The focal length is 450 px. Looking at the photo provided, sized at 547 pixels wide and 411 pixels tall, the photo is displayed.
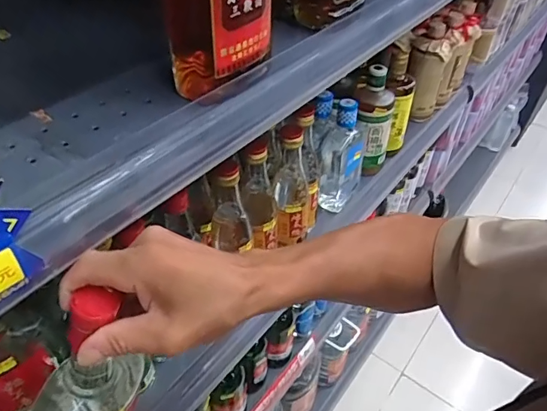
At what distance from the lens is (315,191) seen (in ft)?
2.173

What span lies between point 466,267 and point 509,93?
1616mm

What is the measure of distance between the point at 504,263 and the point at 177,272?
0.218 meters

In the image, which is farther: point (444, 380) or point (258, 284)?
point (444, 380)

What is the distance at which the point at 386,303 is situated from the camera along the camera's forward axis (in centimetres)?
39.3

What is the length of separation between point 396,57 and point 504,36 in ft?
1.799

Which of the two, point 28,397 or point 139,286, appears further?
point 28,397

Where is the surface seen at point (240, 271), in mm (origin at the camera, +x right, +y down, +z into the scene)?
(-23, 44, 308)

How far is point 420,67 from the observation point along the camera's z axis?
86.7cm

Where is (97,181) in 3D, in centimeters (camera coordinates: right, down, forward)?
(-11.3, -1.6, 29.2)

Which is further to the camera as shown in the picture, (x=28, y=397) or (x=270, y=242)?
(x=270, y=242)

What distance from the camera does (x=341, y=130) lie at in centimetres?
69.7

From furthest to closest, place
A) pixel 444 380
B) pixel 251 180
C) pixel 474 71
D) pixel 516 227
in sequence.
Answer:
1. pixel 444 380
2. pixel 474 71
3. pixel 251 180
4. pixel 516 227

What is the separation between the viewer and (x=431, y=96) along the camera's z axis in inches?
36.24

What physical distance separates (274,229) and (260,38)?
0.979ft

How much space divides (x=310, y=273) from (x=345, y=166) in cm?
42.4

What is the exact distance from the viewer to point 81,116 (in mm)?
339

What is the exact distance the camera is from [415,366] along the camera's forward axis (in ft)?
4.644

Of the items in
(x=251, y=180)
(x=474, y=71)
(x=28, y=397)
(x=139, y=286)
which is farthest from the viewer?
(x=474, y=71)

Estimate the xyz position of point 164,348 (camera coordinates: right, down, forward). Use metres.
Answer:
(-0.068, 0.089, 0.282)

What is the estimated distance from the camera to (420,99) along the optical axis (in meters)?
0.918

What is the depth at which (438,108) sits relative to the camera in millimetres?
958

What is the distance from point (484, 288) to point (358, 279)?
9.0cm
